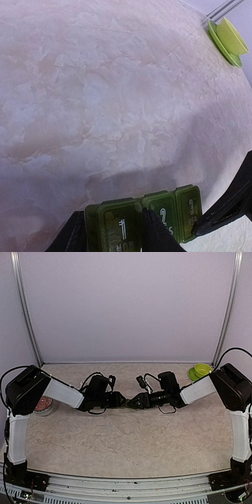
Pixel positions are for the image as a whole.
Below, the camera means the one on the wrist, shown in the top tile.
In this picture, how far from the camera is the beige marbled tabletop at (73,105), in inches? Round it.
The depth is 5 inches.
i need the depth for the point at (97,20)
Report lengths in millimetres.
Its depth is about 172 millimetres.
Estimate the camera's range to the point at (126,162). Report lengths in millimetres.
It's 132 millimetres away.
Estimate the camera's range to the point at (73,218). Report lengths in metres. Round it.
Its depth is about 0.08 metres.
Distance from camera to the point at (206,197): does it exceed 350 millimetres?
no
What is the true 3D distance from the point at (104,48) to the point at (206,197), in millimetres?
Looks like 181 millimetres.
